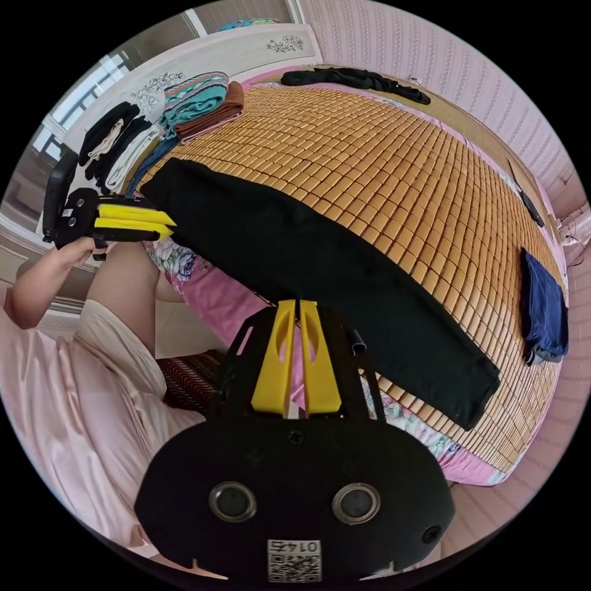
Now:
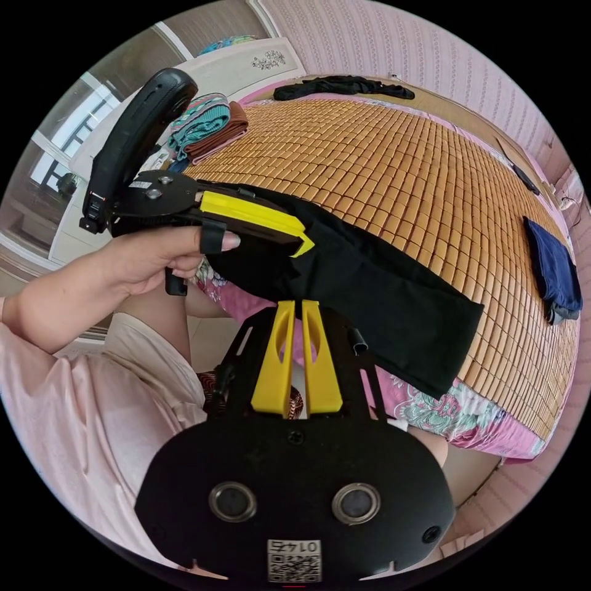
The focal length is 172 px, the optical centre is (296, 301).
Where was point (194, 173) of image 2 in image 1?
[180, 153]
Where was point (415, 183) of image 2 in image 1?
[407, 193]
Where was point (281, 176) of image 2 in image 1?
[261, 168]
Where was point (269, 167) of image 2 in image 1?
[252, 157]
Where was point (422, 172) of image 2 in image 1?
[418, 181]
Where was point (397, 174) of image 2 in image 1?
[388, 180]
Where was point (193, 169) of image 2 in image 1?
[181, 149]
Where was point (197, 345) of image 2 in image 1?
[172, 327]
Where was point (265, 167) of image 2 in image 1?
[248, 156]
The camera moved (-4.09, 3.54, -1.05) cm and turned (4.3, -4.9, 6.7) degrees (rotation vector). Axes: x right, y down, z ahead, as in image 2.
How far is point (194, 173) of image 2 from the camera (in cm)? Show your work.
Match in image 1: (180, 153)
Lens distortion: too large to triangulate
Depth ≈ 43.5 cm
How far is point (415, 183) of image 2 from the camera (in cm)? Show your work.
Match in image 1: (407, 193)
Lens distortion: too large to triangulate
Depth ≈ 25.5 cm
